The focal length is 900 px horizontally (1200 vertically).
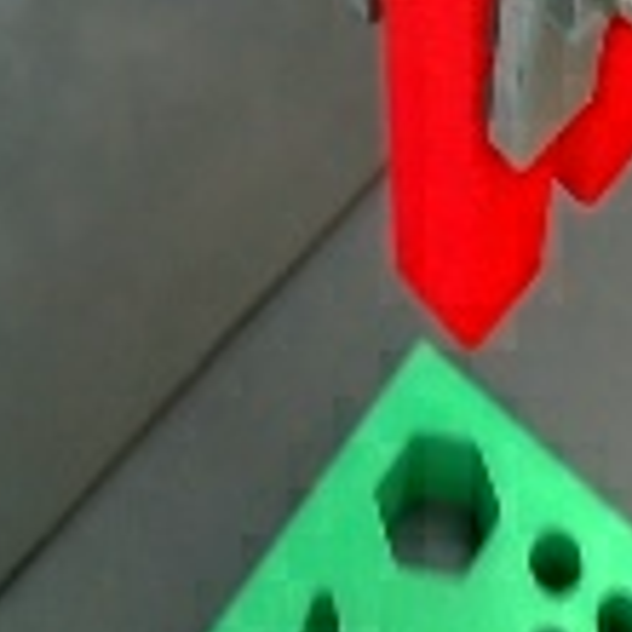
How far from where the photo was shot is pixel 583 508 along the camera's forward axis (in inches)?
14.79

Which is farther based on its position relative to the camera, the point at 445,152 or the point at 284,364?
the point at 284,364

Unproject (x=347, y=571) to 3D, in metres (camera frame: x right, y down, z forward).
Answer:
(0.014, 0.078, 0.375)

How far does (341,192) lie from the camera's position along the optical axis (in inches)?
20.13

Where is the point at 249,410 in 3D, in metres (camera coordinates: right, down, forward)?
(-0.032, 0.035, 0.469)

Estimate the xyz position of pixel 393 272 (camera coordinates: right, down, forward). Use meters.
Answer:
(0.044, -0.018, 0.497)

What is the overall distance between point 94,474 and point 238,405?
7.3cm

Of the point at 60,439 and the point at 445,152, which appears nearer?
the point at 445,152

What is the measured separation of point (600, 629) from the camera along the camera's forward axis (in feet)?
1.227

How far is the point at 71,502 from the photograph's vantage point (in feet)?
1.483

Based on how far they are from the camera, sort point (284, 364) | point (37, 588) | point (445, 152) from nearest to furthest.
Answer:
1. point (445, 152)
2. point (37, 588)
3. point (284, 364)

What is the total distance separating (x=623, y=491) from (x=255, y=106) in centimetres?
24.0

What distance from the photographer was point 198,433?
1.531 ft

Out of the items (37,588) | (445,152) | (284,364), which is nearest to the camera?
(445,152)

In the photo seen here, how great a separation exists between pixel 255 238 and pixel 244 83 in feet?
0.204

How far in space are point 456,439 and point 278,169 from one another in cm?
16.0

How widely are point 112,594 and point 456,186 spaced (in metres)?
0.321

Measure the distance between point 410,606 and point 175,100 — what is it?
22.3cm

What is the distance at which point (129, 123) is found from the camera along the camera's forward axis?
45.1 centimetres

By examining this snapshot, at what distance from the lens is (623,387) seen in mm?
453

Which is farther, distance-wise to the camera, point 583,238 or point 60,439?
point 583,238

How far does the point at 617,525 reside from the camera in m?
0.371

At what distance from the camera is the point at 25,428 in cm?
43.9
